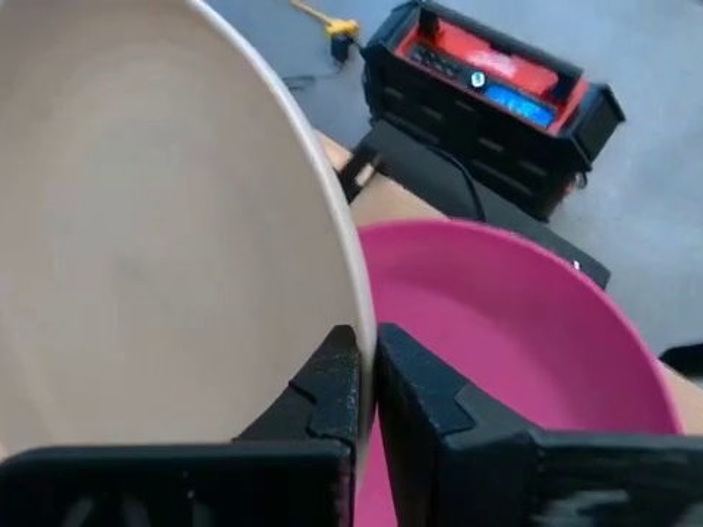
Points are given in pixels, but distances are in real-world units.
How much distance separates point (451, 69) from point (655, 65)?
0.758m

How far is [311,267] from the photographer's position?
0.121 meters

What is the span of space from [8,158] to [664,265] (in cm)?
136.6

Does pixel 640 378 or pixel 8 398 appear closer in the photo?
pixel 8 398

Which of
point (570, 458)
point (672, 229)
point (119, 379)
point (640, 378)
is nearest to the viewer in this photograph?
point (570, 458)

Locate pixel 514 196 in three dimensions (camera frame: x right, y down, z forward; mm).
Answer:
(381, -157, 1144)

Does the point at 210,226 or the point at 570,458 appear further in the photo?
the point at 210,226

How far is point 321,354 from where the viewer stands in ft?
0.284

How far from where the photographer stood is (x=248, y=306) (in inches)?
5.54

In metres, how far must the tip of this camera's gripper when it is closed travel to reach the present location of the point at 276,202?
0.045

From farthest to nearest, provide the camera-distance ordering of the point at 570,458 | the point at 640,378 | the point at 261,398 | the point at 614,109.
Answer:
1. the point at 614,109
2. the point at 640,378
3. the point at 261,398
4. the point at 570,458

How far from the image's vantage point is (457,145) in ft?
3.663

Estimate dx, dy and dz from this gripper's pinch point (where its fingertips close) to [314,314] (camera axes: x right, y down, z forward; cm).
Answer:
(-1.3, -0.6, 1.4)

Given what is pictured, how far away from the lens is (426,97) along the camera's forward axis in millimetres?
1043

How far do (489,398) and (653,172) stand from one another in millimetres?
1449

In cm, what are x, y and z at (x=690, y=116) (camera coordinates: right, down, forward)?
(89.8, -39.1, 131.5)

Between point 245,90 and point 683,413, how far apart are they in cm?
24.2

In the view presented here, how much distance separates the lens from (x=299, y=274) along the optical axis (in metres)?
0.125

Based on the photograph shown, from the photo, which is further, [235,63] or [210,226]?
[210,226]

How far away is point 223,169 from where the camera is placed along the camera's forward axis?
5.26 inches

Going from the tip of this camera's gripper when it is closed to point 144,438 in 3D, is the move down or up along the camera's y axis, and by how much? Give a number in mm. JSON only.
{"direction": "down", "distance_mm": 42}

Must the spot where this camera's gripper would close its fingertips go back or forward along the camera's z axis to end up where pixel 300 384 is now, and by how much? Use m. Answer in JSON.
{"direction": "back", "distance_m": 0.035}

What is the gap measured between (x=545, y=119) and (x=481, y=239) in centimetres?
82.4

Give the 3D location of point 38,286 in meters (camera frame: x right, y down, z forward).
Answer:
(-0.119, 0.009, 0.173)

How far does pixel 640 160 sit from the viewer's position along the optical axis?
128.9cm

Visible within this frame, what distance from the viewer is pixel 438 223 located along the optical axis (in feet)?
0.726

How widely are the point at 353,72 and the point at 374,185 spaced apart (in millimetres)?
1319
